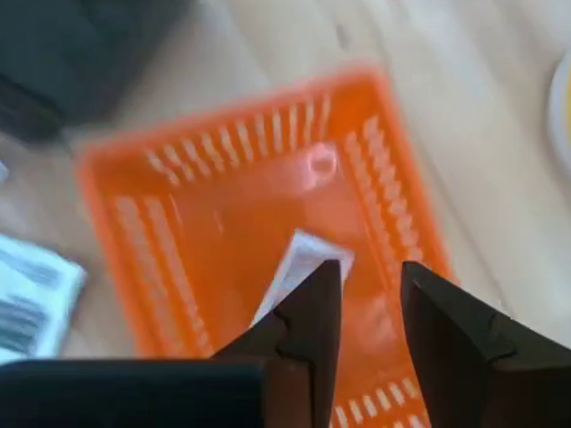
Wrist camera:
remaining stroke from fingertips to the orange basket at x=247, y=218 ... 8.3 cm
fingertip-to-orange basket at x=247, y=218 lateral offset ... left by 5.3 cm
